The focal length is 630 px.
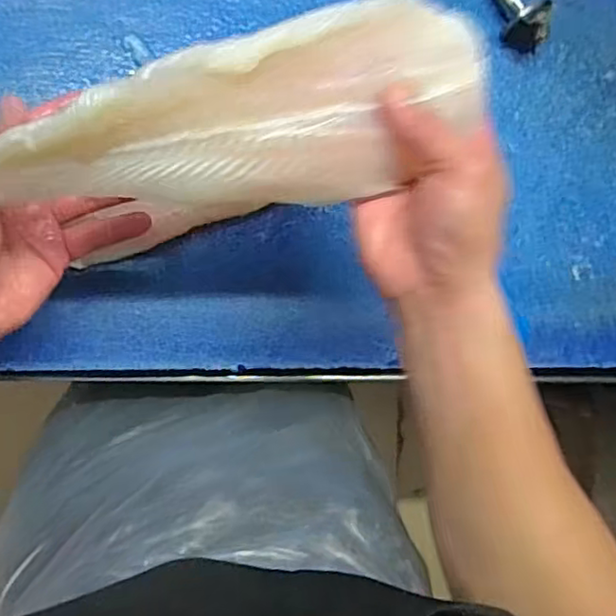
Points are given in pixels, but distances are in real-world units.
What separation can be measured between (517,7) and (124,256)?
15.08 inches

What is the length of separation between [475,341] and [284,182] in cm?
13.3

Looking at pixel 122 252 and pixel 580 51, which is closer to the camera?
pixel 122 252

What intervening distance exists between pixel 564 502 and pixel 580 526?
0.60 inches

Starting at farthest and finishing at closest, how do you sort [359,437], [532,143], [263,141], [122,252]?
[532,143] → [359,437] → [122,252] → [263,141]

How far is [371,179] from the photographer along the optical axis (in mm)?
360

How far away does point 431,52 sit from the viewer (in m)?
0.36

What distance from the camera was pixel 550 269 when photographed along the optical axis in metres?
0.56

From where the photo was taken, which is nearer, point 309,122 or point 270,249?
point 309,122

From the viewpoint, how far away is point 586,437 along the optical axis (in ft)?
3.28

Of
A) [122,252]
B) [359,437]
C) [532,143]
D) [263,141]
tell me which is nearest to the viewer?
[263,141]

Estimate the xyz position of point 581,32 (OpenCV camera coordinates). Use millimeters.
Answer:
(236, -243, 576)

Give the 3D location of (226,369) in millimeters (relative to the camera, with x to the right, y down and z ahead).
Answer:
(-65, 47, 483)

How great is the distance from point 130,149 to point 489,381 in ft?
0.74

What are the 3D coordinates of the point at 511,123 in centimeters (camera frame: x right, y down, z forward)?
(17.2, -16.0, 56.2)

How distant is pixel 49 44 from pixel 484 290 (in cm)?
36.1

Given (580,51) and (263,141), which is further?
(580,51)

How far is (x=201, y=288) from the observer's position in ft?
1.57

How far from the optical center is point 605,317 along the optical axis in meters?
0.57

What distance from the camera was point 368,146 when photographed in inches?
13.69

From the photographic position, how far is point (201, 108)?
312 millimetres

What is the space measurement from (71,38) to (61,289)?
192 millimetres

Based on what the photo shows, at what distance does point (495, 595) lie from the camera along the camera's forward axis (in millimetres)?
350
